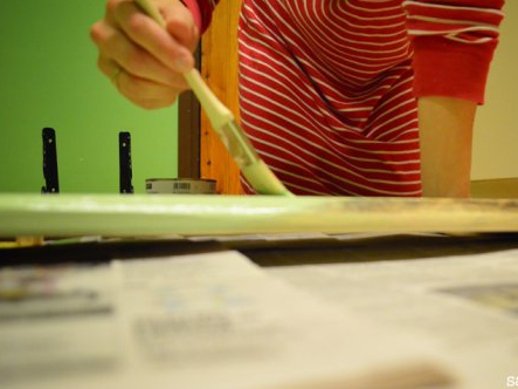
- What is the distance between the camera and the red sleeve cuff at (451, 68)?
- Approximately 67.7 centimeters
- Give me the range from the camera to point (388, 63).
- Approximately 92.0 centimeters
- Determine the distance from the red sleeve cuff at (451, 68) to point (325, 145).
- Approximately 29.3 centimeters
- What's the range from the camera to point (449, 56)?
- Approximately 67.6 centimeters
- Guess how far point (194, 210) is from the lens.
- Approximately 47.5 centimeters
